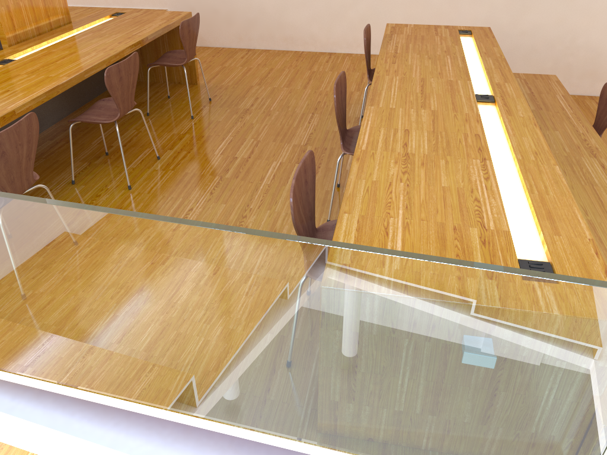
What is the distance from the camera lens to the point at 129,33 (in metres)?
3.74

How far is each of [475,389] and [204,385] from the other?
2.65 feet

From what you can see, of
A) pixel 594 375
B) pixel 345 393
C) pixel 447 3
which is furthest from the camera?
pixel 447 3

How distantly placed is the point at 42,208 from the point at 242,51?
4580mm

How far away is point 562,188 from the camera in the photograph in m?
1.81

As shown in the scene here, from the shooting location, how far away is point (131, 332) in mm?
1599

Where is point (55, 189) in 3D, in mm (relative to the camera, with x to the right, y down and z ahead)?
(-1448, -223, 3068)

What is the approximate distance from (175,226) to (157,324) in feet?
1.24

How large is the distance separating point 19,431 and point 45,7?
3.03 m

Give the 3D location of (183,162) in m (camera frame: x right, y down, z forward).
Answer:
(-0.77, -0.41, 3.36)

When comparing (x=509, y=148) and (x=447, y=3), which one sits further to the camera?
(x=447, y=3)

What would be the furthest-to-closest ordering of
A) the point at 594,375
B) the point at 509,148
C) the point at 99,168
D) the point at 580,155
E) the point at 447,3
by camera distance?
1. the point at 447,3
2. the point at 99,168
3. the point at 580,155
4. the point at 509,148
5. the point at 594,375

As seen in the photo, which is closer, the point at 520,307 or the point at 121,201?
the point at 520,307

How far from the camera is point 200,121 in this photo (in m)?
3.95

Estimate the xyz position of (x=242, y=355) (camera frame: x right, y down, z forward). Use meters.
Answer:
(-0.18, 0.37, 1.52)

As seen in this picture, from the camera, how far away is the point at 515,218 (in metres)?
1.69

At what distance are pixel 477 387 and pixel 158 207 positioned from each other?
2046 millimetres

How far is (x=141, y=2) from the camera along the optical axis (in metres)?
5.67

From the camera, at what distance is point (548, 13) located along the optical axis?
16.5 feet

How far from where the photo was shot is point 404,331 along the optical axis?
1311mm

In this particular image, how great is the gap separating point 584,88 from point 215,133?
12.7 feet

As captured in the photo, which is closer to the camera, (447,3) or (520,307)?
(520,307)

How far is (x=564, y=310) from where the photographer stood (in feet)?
3.80
